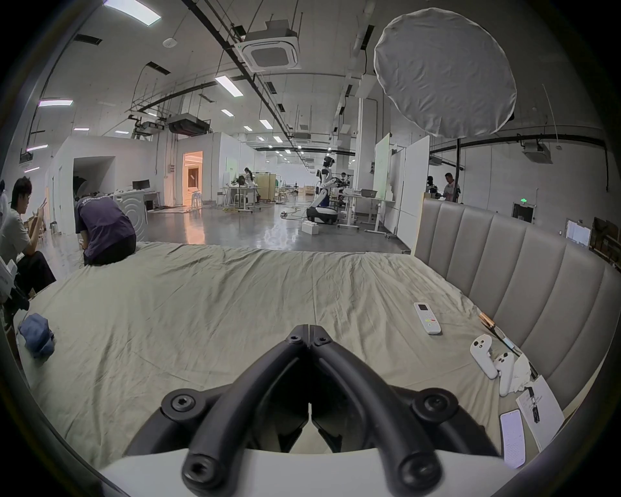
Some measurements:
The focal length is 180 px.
### Tell me the distance between point [319, 290] and point [251, 132]. Report lengths in metres.
8.09

### I want to know how far point [402, 207] is from the camera. Report lengths in metres.
3.03

### How far is point [200, 290] located from point [402, 207], in metres?
3.34

### Tell me if point [200, 290] is farther away than point [196, 238]. Answer yes or no.
No.

### Camera distance of point [251, 132], in metres?
6.45

